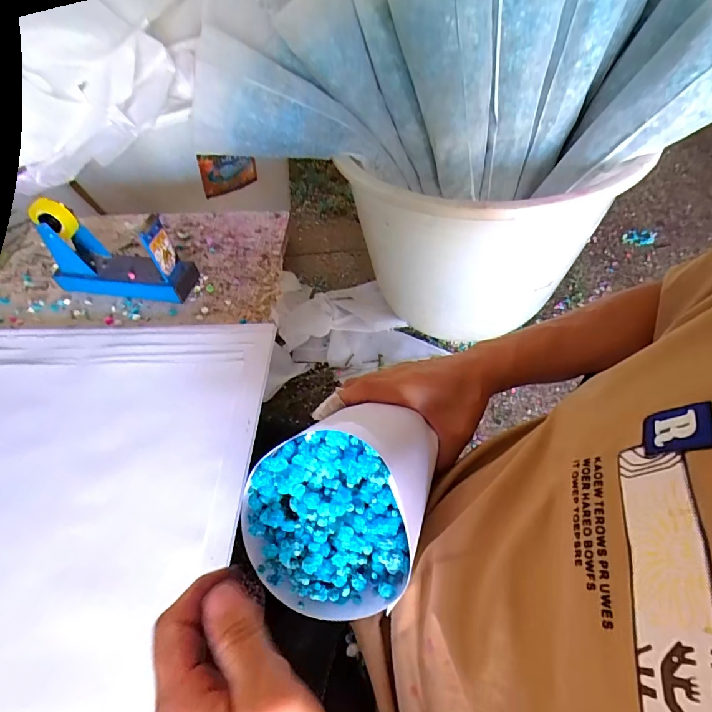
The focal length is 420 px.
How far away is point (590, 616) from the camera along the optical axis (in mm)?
183

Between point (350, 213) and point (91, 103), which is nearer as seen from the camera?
point (91, 103)

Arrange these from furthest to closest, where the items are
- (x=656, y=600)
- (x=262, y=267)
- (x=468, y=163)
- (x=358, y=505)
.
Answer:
(x=468, y=163), (x=262, y=267), (x=358, y=505), (x=656, y=600)

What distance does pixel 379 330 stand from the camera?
1.343 metres

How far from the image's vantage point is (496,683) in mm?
206

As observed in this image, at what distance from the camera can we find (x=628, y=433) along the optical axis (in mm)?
210

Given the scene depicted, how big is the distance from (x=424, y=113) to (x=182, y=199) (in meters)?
0.709

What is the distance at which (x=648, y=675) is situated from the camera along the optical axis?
0.505 ft

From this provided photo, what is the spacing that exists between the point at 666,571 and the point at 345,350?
1.163m

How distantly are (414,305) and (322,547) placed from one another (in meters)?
0.996

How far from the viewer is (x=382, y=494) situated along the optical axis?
10.02 inches

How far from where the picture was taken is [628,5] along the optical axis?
88.5 centimetres

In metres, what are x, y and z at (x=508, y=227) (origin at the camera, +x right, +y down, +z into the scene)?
(0.292, -0.246, 0.806)

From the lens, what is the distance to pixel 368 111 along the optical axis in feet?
3.233

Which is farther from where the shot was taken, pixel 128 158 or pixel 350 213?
pixel 350 213

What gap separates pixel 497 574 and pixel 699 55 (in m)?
0.973

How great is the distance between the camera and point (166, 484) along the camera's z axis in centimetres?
44.2

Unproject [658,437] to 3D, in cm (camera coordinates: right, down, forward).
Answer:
(13.7, 3.7, 19.1)

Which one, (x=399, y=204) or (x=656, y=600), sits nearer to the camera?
(x=656, y=600)

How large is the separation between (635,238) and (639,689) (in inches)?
70.37

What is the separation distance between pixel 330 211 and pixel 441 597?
1.813 metres

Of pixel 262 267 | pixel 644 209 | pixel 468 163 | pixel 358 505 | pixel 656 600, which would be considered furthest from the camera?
pixel 644 209

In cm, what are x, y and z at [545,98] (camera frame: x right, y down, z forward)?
(41.7, -56.5, 92.5)
